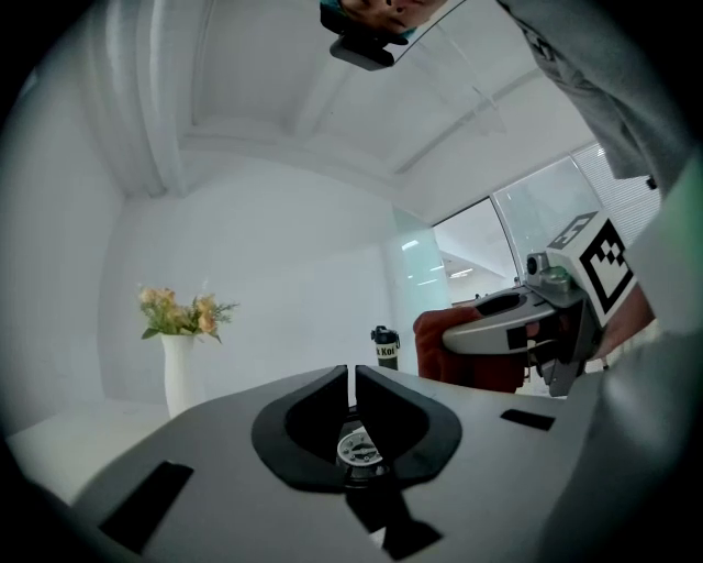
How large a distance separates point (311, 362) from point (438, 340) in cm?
103.6

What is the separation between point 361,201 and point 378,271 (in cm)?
71.5

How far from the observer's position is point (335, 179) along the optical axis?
57.17 inches

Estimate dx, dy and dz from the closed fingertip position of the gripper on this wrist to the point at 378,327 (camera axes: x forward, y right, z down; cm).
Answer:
(49.9, 9.4, 10.9)

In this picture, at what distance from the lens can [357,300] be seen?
1.277 metres

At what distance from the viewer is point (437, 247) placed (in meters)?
2.003

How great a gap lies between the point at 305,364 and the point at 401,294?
1.020 m

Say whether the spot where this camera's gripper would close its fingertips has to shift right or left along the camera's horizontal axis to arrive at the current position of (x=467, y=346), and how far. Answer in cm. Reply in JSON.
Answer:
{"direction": "right", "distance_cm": 9.5}

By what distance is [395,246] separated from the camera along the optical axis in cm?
161.7

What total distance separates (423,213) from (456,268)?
3.432 ft

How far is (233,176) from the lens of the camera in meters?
0.995

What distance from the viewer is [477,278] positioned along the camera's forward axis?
232.9cm

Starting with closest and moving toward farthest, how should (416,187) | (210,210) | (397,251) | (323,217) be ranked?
(210,210)
(323,217)
(397,251)
(416,187)

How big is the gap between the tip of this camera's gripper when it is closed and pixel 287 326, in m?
0.997

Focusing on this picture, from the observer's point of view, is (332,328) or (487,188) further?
(487,188)

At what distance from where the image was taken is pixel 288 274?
3.491 feet

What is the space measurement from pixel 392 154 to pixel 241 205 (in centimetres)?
175.9

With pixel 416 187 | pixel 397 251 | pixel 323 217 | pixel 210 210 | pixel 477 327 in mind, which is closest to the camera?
pixel 477 327

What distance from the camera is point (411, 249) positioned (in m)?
1.725

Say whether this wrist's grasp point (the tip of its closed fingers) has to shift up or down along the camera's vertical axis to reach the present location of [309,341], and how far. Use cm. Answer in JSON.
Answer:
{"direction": "down", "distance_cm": 32.2}

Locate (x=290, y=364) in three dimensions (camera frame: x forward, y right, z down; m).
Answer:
(0.949, -0.380, 0.505)

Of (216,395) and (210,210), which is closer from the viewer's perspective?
(216,395)

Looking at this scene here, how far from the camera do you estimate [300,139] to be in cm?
137.9

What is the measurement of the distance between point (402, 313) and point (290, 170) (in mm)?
1633

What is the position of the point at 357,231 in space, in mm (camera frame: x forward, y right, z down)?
(1422, 56, -463)

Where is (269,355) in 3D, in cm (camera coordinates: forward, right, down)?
(90.2, -49.2, 43.4)
